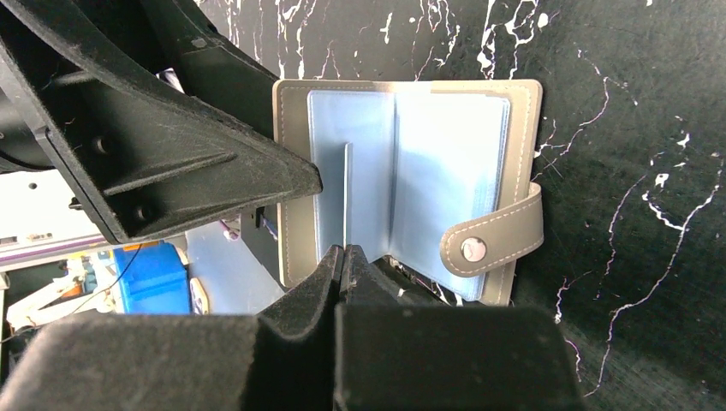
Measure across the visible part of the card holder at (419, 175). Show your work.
Real size ≈ 10.1 cm
Opposite edges: (407, 83), (407, 265)
Apparent size = 265 − 83 = 182 px
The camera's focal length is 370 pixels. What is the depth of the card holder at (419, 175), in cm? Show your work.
Distance from the camera = focal length × real size ÷ apparent size = 370 × 10.1 ÷ 182 = 20.5 cm
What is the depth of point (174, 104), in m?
0.128
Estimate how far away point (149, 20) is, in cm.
17.5
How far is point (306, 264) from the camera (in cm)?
19.2
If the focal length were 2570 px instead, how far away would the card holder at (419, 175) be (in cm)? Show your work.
Distance from the camera = focal length × real size ÷ apparent size = 2570 × 10.1 ÷ 182 = 142.6 cm
